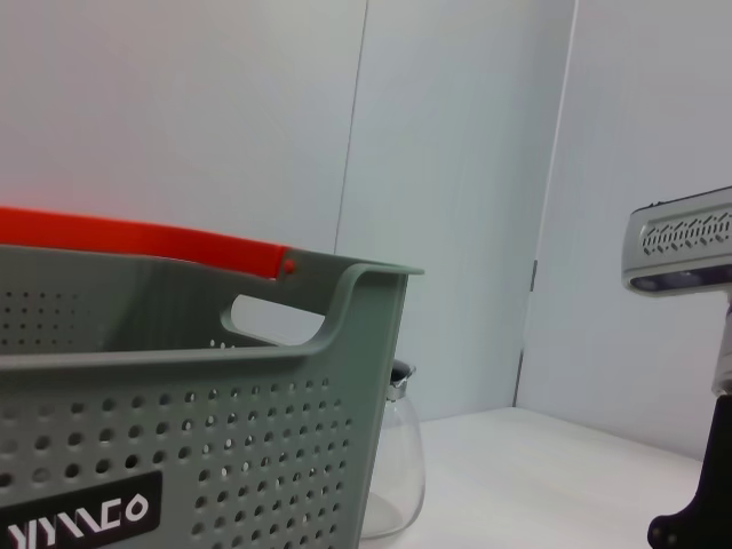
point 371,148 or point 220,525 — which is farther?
point 371,148

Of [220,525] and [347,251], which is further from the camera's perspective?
[347,251]

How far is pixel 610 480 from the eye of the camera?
698 millimetres

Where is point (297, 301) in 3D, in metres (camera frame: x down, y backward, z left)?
(0.014, -0.439, 0.038)

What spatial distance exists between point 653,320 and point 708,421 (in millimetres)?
131

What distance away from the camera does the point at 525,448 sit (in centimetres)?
77.1

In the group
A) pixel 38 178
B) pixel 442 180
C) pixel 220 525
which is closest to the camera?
pixel 220 525

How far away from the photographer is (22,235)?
17.65 inches

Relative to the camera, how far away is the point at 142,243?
1.643ft

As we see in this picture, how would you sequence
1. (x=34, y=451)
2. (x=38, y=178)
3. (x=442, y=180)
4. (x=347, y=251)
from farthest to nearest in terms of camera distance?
(x=442, y=180)
(x=347, y=251)
(x=38, y=178)
(x=34, y=451)

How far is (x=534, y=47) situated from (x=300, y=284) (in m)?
0.587

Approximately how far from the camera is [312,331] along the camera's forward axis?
2.246 feet

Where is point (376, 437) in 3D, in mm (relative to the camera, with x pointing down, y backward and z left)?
(80, -350, -9)

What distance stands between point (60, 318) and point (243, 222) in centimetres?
17.5

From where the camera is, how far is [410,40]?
0.705 metres

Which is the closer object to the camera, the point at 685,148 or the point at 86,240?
the point at 86,240

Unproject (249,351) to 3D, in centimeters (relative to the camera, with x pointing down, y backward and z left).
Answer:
(2.8, -26.4, 4.1)

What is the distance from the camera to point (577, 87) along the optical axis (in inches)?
36.88

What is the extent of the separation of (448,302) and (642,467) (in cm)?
27.5

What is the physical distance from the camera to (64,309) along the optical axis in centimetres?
46.8

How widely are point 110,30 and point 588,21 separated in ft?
2.213

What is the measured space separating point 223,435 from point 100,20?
0.339 m

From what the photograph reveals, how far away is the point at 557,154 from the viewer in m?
0.950
